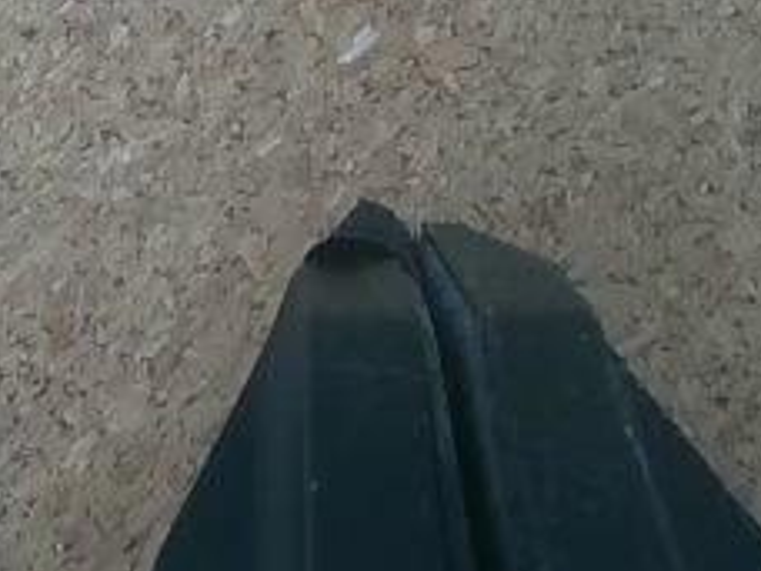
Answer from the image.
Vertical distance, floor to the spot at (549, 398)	24 mm
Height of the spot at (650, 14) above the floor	0 mm
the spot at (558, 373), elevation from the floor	22 mm
